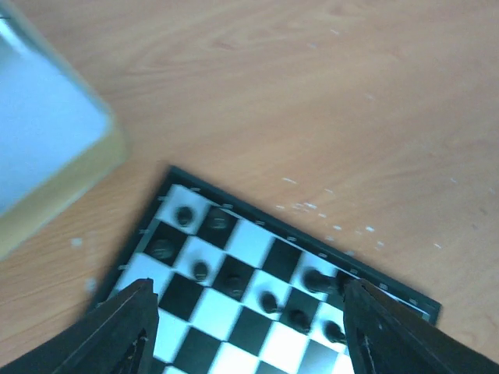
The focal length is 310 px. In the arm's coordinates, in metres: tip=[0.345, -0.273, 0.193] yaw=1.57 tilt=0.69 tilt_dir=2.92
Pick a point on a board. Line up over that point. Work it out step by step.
Board: at (215, 255)
Where the gripper would land: (216, 276)
Gap right in the image ≈ -0.002 m
Gap up in the image ≈ 0.018 m
Image right, in the arm's axes = (cos(yaw), sin(yaw)) = (cos(1.57), sin(1.57)) = (0.001, 1.000)
Image up, in the arm's axes = (-sin(yaw), cos(yaw)) = (-1.000, 0.001)
Move = gap right × image right + gap up × image up = -0.002 × (0.001, 1.000) + 0.018 × (-1.000, 0.001) = (-0.018, -0.002) m
Goal = tip + move = (0.345, -0.273) + (-0.018, -0.002) = (0.327, -0.275) m
Distance to move = √((-0.018)² + (-0.002)²) = 0.018 m
Lined up to begin with (within 0.02 m)? 0.018 < 0.02, so yes
